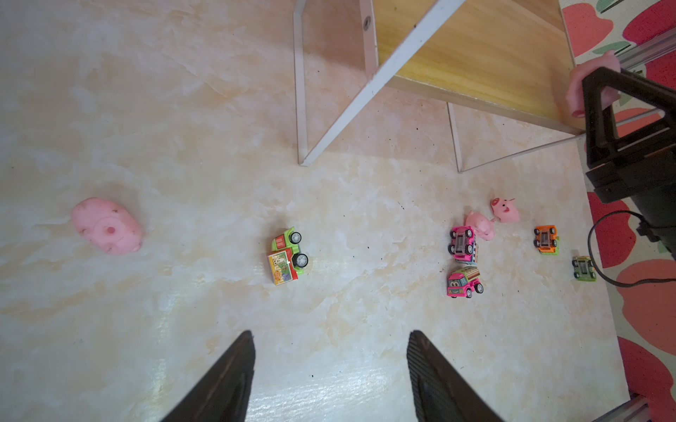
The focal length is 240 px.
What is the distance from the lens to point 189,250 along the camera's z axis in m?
0.227

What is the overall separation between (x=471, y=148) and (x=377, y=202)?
240 mm

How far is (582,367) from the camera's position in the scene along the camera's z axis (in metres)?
0.455

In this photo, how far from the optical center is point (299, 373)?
247 millimetres

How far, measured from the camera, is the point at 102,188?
20.9 cm

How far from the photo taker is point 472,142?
1.439 feet

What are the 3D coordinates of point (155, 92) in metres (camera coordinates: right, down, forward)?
(-0.179, -0.108, 0.239)

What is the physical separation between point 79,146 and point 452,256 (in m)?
0.455

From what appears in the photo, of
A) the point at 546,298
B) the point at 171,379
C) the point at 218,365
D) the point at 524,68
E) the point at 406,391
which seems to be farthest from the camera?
the point at 546,298

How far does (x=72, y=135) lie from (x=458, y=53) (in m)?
0.333

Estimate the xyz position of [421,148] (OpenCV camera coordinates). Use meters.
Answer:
(0.142, -0.087, 0.380)

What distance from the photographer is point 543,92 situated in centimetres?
23.5

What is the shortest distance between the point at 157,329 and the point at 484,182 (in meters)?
0.507

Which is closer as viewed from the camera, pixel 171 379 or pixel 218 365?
pixel 218 365

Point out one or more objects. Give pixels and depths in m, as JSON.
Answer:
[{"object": "orange truck", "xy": [545, 240], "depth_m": 0.452}, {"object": "green truck", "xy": [289, 255], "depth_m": 0.237}, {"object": "small olive truck", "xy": [584, 268], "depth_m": 0.491}, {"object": "pink truck turned wheels-up", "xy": [462, 240], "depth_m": 0.354}, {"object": "lone pig", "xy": [106, 227], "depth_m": 0.185}]

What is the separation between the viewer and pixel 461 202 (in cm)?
39.7

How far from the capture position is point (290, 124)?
11.57 inches

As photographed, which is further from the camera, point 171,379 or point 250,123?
point 250,123
